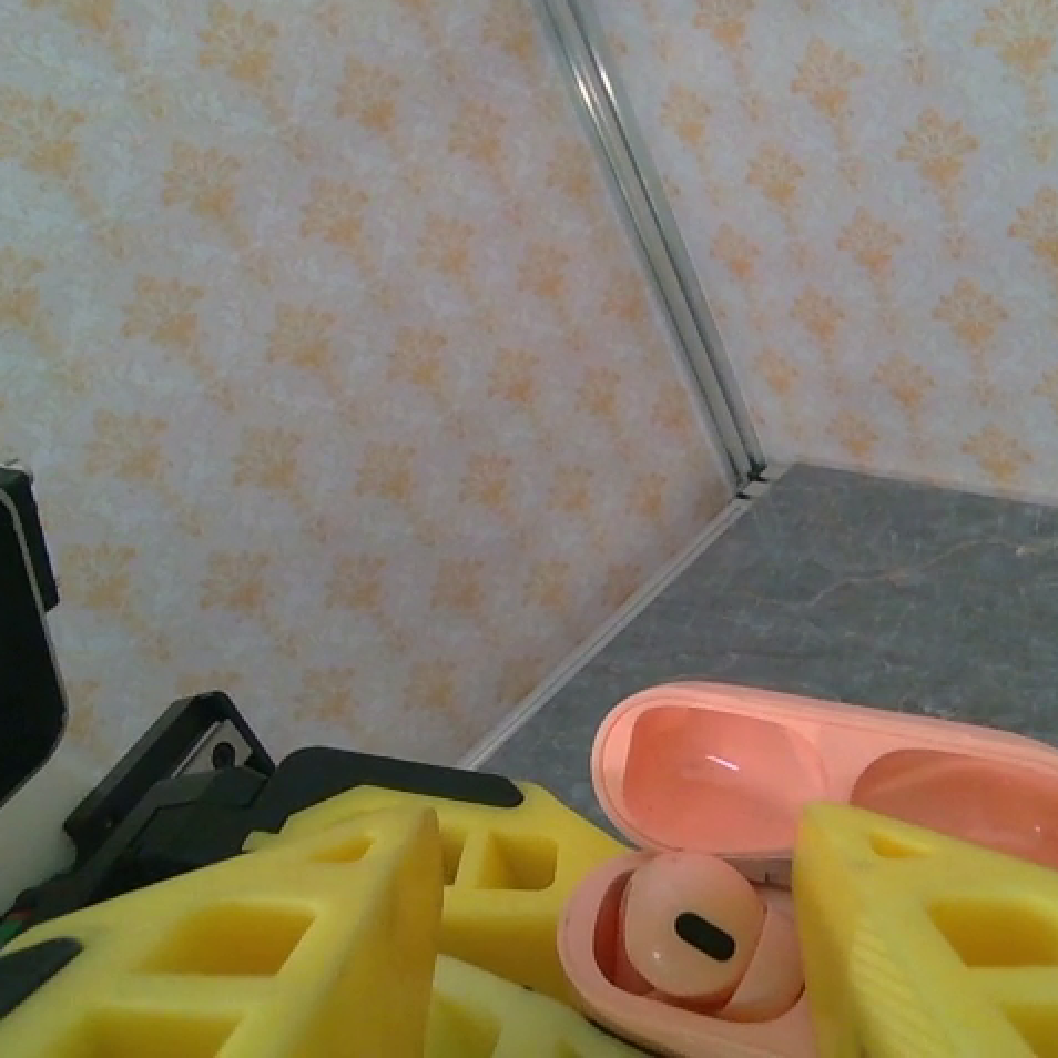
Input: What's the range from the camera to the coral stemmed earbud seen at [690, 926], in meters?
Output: 0.10
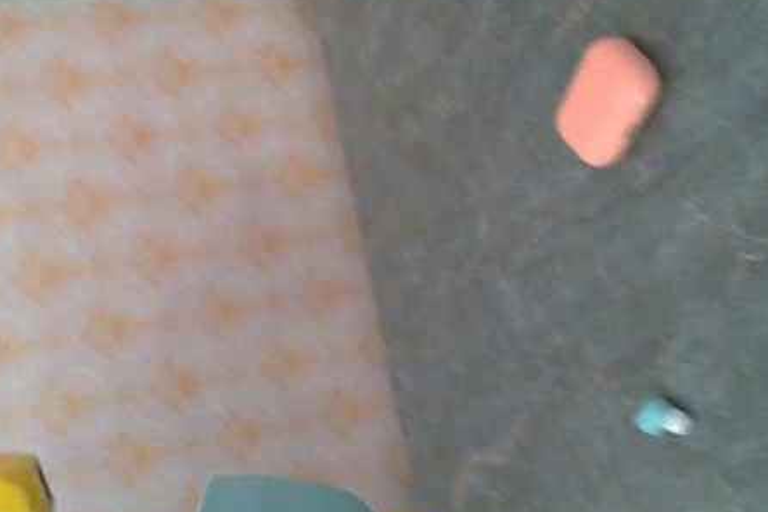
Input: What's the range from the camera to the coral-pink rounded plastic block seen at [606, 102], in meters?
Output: 0.33
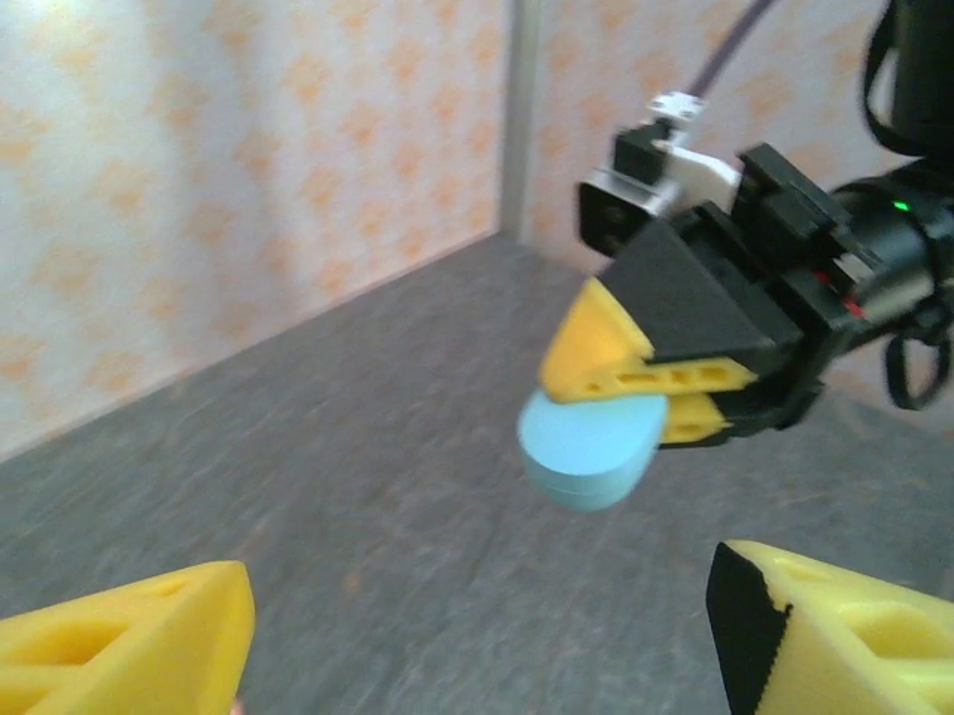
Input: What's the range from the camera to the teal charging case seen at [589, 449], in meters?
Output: 0.18
